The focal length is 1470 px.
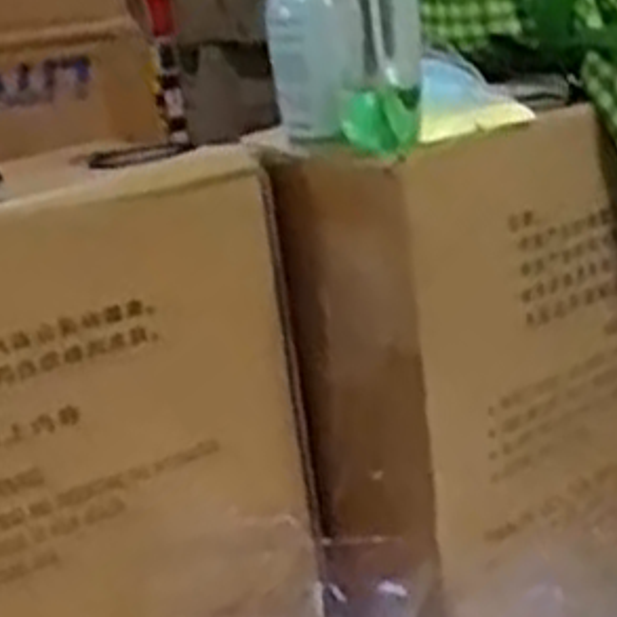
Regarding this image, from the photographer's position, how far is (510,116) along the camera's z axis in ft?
2.142

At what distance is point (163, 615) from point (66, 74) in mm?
312

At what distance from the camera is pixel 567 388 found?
2.289 feet

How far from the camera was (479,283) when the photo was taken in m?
0.641

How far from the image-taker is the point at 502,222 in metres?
0.645

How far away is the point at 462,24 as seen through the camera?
71.2 cm

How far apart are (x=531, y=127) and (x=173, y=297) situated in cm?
17.6

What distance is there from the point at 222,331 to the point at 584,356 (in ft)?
0.607

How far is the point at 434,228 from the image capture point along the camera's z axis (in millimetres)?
614

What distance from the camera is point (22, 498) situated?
59.3cm

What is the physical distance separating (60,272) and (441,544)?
20.1 centimetres

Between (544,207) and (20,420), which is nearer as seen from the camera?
(20,420)

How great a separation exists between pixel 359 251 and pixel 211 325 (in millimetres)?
69

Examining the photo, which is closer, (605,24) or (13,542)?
(13,542)

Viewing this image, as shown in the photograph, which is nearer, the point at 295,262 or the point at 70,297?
the point at 70,297

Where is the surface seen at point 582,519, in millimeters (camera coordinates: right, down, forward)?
(135, 104, 714)

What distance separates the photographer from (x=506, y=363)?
2.169 ft

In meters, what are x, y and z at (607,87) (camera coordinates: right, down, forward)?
(0.138, -0.102, 0.683)

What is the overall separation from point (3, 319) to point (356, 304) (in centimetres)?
14.6

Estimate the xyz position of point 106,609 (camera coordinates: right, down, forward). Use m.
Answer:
(-0.086, 0.128, 0.623)

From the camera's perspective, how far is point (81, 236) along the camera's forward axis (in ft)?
1.927
